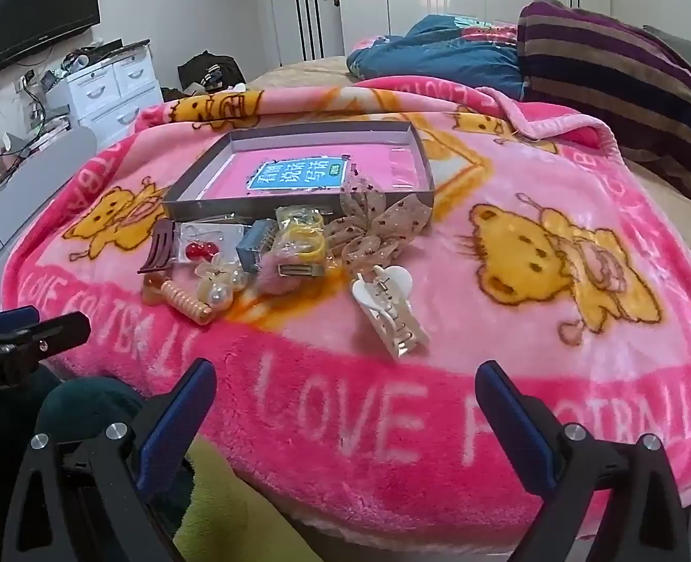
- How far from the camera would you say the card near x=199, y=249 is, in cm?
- 27.7 cm.
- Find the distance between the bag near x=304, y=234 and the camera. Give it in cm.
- 25.8 cm.
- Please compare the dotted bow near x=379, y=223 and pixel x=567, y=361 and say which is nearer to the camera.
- Pixel x=567, y=361.
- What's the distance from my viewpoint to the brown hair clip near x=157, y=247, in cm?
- 30.3 cm.
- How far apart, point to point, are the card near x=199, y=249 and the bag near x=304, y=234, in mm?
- 105 mm.
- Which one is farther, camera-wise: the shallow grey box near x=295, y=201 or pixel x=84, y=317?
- The shallow grey box near x=295, y=201.
